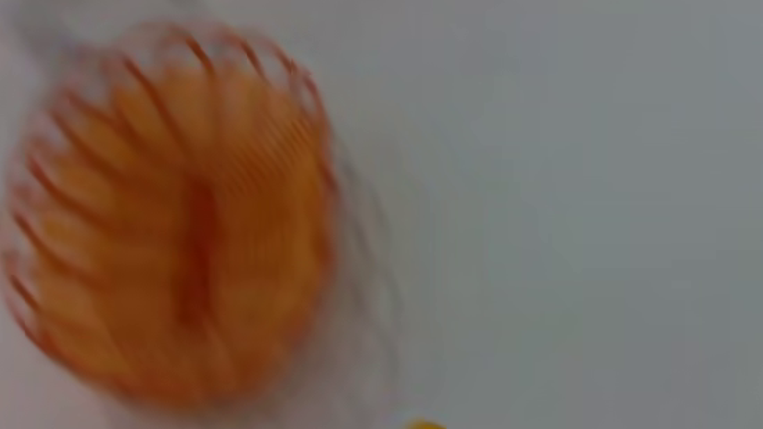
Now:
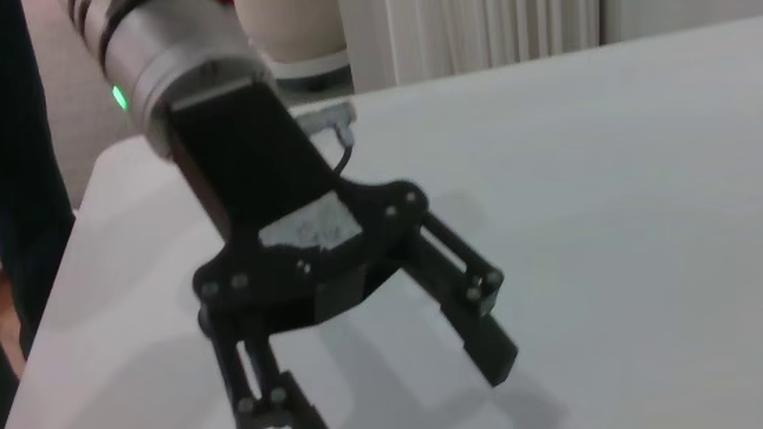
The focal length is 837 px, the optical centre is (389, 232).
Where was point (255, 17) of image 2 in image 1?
out of view
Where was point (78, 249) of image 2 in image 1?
out of view
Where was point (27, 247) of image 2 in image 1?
out of view
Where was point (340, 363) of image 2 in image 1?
out of view
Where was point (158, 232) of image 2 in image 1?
out of view
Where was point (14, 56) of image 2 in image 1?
out of view
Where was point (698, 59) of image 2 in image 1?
out of view
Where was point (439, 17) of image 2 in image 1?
out of view
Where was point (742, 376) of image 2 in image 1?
out of view
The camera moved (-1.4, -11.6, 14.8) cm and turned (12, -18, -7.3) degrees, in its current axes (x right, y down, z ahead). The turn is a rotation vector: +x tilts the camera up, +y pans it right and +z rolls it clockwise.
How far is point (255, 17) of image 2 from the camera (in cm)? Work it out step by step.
Match in image 1: out of view, so can't triangulate
Depth by eye ≈ 238.5 cm
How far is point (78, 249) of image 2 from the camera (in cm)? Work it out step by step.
Match in image 1: out of view, so can't triangulate
Depth by eye ≈ 56.0 cm
